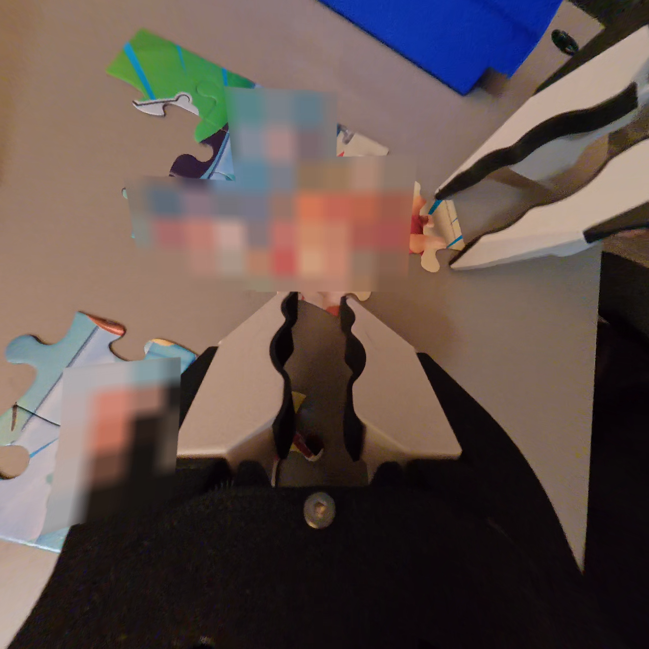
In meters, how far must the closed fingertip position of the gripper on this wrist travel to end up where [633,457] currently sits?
0.214

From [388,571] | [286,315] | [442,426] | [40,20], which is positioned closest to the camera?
[388,571]

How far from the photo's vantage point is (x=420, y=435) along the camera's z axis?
0.067m

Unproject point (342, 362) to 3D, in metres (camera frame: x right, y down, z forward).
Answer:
(0.010, 0.021, 0.152)

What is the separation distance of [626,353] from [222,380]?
41.3 cm

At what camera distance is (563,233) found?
5.05 inches

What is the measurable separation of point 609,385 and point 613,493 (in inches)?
4.55

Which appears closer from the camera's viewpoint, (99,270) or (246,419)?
(246,419)

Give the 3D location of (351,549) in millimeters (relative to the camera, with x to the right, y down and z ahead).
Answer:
(5, 37, 45)

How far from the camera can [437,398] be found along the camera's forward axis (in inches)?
3.06

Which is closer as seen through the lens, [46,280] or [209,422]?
[209,422]

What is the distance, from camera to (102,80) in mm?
156

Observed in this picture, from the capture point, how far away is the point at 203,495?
5.5cm

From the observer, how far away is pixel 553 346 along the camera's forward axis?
0.189 m

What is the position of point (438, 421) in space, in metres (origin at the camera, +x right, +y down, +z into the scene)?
(0.030, 0.025, 0.071)

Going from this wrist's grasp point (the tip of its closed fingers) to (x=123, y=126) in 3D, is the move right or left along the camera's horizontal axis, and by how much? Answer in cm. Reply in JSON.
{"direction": "left", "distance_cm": 11.3}

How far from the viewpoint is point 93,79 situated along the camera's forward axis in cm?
15.5

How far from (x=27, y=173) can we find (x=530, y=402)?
12.17 inches

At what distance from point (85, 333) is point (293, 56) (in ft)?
0.737

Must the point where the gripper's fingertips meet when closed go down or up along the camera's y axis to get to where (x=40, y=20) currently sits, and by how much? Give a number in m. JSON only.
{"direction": "up", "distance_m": 0.159}

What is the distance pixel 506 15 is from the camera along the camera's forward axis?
17.5 centimetres

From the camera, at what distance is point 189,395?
3.06 inches

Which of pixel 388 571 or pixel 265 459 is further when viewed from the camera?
pixel 265 459

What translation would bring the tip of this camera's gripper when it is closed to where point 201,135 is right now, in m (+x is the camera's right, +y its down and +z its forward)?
(-0.074, -0.099, 0.011)

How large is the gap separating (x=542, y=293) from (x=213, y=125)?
249mm

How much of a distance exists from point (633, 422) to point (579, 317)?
0.256 feet

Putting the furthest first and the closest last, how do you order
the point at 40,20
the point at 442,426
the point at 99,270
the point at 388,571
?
the point at 40,20 > the point at 99,270 > the point at 442,426 > the point at 388,571
